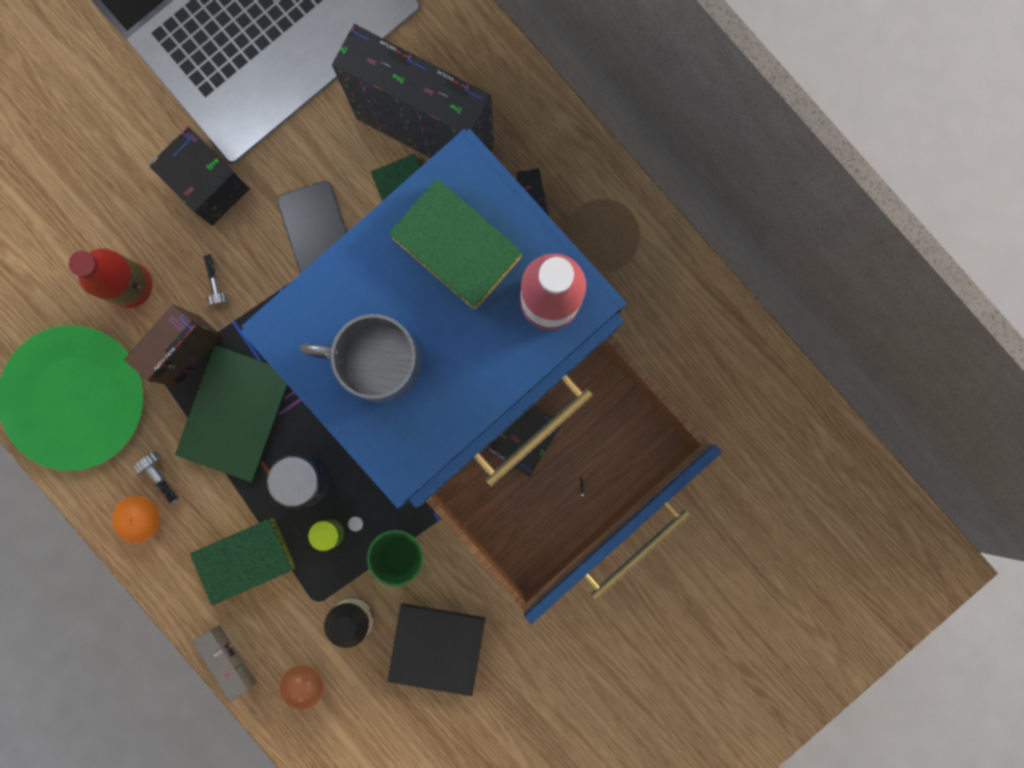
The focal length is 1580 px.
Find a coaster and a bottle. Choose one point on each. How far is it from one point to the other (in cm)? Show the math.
Coaster: at (604, 233), depth ≈ 206.1 cm
Bottle: at (349, 622), depth ≈ 191.0 cm
Gap across the image ≈ 57.8 cm
Depth gap = 206.1 - 191.0 = 15.1 cm
Distance = √(gap across the image² + depth gap²) = √(57.8² + 15.1²) = 59.7 cm
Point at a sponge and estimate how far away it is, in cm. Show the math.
Pixel: (242, 561)
Edge pixels: (200, 579), (284, 542)
Size in the image = √((284 - 200)² + (579 - 542)²) = 92 px
Real size ≈ 11.6 cm
Distance = focal length × real size / size in the image = 1580 × 11.6 / 92 = 199.2 cm
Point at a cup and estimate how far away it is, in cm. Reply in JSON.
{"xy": [395, 558], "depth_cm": 204.1}
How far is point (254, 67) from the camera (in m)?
2.063
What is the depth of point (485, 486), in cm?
188.9
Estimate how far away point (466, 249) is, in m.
1.573
